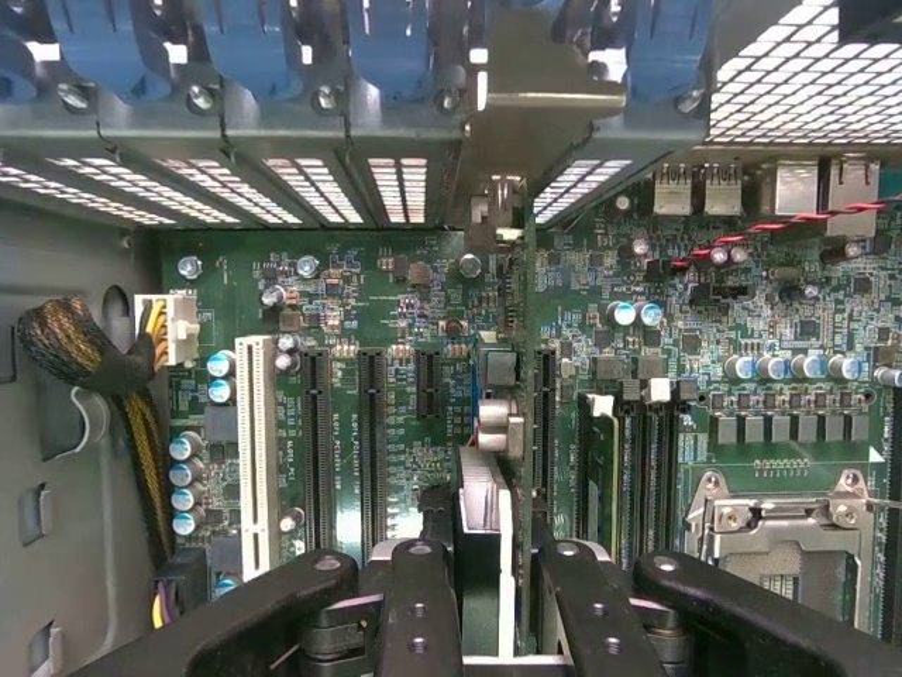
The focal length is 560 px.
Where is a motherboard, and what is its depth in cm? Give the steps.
Location: (709, 409)
Opposite edges: (169, 381), (890, 424)
Size in the image = √((890 − 169)² + (424 − 381)²) = 722 px
Real size ≈ 27.2 cm
Distance from the camera = focal length × real size ÷ size in the image = 560 × 27.2 ÷ 722 = 21.1 cm
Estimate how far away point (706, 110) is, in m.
0.094
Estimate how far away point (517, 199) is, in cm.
12.2
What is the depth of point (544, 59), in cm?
8.3
